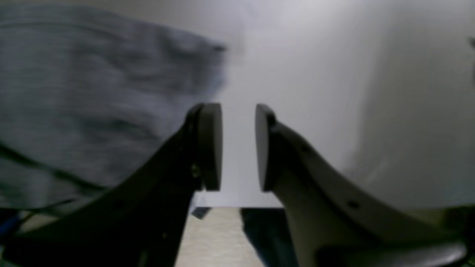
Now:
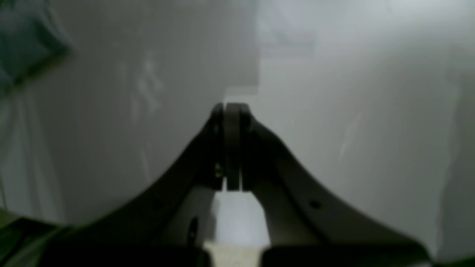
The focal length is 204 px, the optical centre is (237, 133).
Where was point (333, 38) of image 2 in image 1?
out of view
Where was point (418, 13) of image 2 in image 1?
out of view
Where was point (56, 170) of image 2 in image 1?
out of view
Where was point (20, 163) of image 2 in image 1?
out of view
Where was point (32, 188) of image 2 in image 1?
out of view
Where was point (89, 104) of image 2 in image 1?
out of view
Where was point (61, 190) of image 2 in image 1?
out of view
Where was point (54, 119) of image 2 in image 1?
out of view
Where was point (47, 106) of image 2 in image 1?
out of view
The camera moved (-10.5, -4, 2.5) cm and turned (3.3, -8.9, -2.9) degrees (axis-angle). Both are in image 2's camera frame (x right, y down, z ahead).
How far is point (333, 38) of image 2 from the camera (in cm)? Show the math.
Same point in image 1: out of view, so can't triangulate
Depth by eye ≈ 19.9 cm
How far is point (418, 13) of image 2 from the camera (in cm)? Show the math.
Same point in image 1: out of view, so can't triangulate
Depth by eye ≈ 20.6 cm
